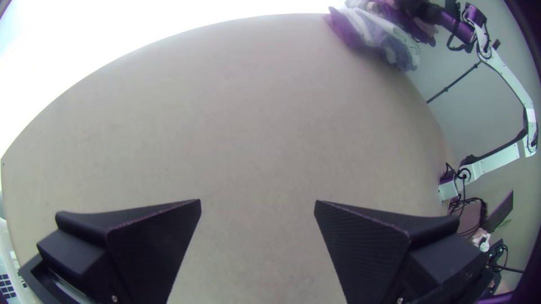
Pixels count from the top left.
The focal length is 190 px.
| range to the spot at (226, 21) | 14.1 inches |
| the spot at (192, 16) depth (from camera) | 13.5 inches |
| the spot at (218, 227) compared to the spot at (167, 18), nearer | The spot at (218, 227) |
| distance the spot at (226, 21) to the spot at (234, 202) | 15.0 inches |
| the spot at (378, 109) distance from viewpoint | 14.9 inches |
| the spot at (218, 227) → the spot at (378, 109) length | 16.3 inches |
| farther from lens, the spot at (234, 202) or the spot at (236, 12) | The spot at (236, 12) |
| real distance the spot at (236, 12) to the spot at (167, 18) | 6.7 inches |
